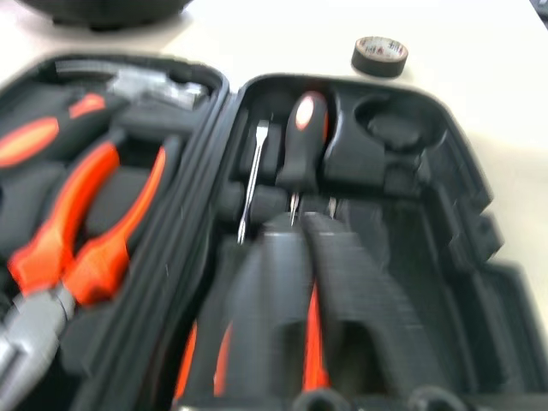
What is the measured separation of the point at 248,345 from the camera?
6.7cm

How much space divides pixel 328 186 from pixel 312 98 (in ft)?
0.24

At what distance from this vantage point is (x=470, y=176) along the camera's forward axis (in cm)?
18.2

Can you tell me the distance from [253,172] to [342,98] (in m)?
0.09

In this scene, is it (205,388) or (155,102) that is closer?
(205,388)

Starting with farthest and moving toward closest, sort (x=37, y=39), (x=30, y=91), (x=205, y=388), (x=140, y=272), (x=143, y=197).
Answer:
1. (x=37, y=39)
2. (x=30, y=91)
3. (x=143, y=197)
4. (x=140, y=272)
5. (x=205, y=388)

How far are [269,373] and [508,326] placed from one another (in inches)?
4.58

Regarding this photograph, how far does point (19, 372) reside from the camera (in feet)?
0.36

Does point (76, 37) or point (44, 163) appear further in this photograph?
point (76, 37)

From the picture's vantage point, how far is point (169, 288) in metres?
0.13

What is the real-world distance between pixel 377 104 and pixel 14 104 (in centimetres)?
23.5

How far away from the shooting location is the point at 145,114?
0.682 ft

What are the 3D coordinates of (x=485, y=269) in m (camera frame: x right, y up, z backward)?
(0.091, -0.026, -0.144)

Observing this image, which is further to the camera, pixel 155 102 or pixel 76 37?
pixel 76 37

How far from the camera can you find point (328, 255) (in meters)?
0.07

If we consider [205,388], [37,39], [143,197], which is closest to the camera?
[205,388]

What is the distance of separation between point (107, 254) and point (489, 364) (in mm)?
155

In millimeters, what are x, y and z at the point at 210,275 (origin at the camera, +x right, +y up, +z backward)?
(-27, -29, -143)

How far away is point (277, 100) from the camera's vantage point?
23.6 centimetres

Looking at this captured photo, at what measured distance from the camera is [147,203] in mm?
159

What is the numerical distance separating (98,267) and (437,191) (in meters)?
0.17

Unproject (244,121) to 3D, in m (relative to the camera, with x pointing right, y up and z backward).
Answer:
(-0.018, 0.054, -0.211)

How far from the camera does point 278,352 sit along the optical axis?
65 millimetres
